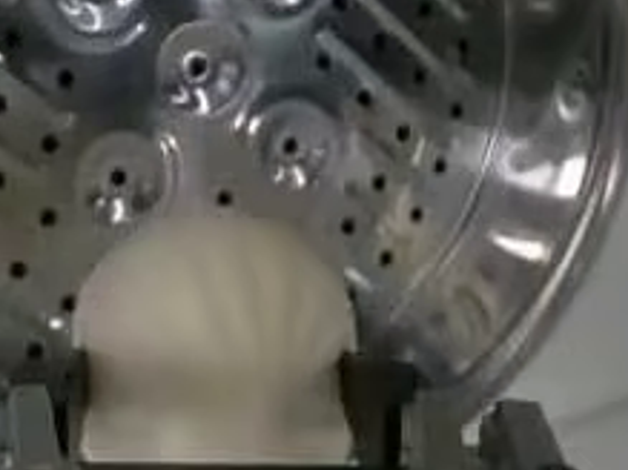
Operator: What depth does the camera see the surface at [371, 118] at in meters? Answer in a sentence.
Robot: Along the camera's viewing axis, the surface at [371, 118] is 0.397 m out.
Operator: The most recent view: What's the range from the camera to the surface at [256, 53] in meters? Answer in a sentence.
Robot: From the lens, the surface at [256, 53] is about 0.365 m away.
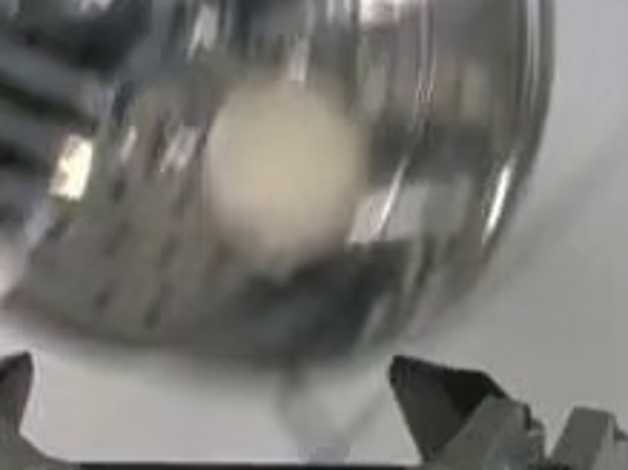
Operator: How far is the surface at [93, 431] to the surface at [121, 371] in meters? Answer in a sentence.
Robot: Measured in 3D, the distance from the surface at [93, 431] to the surface at [121, 371] is 0.036 m.
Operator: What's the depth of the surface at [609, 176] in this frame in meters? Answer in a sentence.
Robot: Judging by eye, the surface at [609, 176] is 0.628 m from the camera.
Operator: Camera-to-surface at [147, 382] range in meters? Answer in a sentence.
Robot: The depth of the surface at [147, 382] is 0.539 m.
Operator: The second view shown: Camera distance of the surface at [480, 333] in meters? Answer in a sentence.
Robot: Relative to the camera, the surface at [480, 333] sits at a depth of 0.583 m.
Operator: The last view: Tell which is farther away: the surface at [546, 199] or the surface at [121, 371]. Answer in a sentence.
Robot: As for the surface at [546, 199] and the surface at [121, 371], the farther away is the surface at [546, 199].
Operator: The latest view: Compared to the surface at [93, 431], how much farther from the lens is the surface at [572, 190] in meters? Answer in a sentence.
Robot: The extra depth of the surface at [572, 190] over the surface at [93, 431] is 0.117 m.
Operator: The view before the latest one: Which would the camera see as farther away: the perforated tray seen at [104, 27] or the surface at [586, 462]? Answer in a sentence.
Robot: Of the perforated tray seen at [104, 27] and the surface at [586, 462], the more distant from the viewpoint is the surface at [586, 462].
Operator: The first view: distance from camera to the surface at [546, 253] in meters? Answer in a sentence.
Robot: The surface at [546, 253] is at a depth of 0.378 m.
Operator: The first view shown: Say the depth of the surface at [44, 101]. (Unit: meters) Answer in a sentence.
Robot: The distance from the camera to the surface at [44, 101] is 0.332 m.
